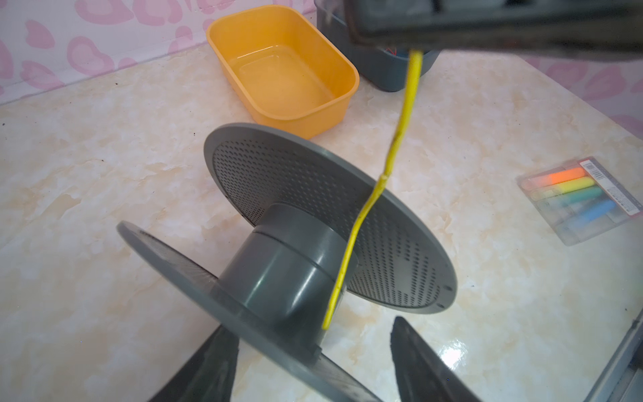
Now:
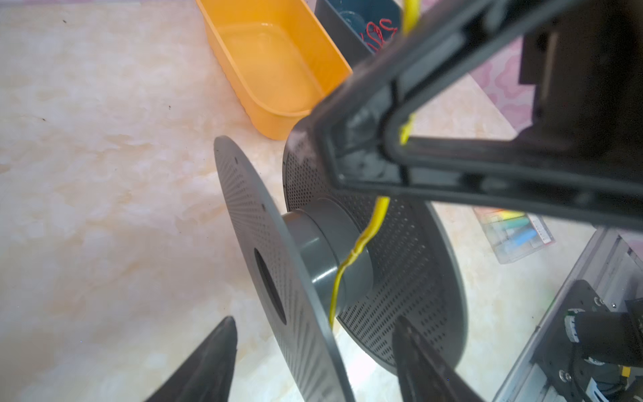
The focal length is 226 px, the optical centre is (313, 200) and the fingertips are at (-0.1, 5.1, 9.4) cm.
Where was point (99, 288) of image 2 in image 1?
[142, 291]
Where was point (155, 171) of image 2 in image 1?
[184, 189]
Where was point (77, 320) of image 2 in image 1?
[126, 319]
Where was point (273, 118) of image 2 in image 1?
[279, 124]
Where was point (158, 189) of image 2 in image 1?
[187, 203]
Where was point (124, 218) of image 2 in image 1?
[160, 231]
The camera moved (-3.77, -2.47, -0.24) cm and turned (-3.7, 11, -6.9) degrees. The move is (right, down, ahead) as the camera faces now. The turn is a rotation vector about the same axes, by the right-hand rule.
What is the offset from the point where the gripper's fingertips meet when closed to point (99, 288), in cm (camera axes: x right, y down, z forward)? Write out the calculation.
Same point in image 1: (142, 291)
Lens distortion: small
Corrected for the turn = (142, 291) rotated by (3.7, -11, 6.9) degrees = (55, 263)
Disparity in x = 55 - 99 = -44 px
Pixels from centre = 55 - 313 = -258 px
Depth = (focal length * move right - pixels from centre * move ahead) / disparity = (226 * (-3.77) - (-258) * (-0.24)) / (-44) = (-852.02 - 61.92) / (-44) = -913.94 / (-44) = 20.8 cm
Right of the camera ≈ -19.7 cm
Down from the camera ≈ 7.6 cm
From the fingertips = (right, down, depth) - fingertips = (-19.7, 7.6, 20.8) - (-0.1, 5.1, 9.4) = (-19.6, 2.5, 11.4) cm
Between the fingers? no
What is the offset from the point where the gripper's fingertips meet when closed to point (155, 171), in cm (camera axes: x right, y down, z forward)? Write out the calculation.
Same point in image 1: (184, 189)
Lens distortion: small
Corrected for the turn = (184, 189) rotated by (3.7, -11, 6.9) degrees = (121, 151)
Disparity in x = 121 - 155 = -34 px
Pixels from centre = 121 - 313 = -192 px
Depth = (focal length * move right - pixels from centre * move ahead) / disparity = (226 * (-3.77) - (-192) * (-0.24)) / (-34) = (-852.02 - 46.08) / (-34) = -898.1 / (-34) = 26.4 cm
Right of the camera ≈ -18.4 cm
Down from the camera ≈ -3.2 cm
From the fingertips = (right, down, depth) - fingertips = (-18.4, -3.2, 26.4) - (-0.1, 5.1, 9.4) = (-18.3, -8.3, 17.0) cm
Between the fingers? no
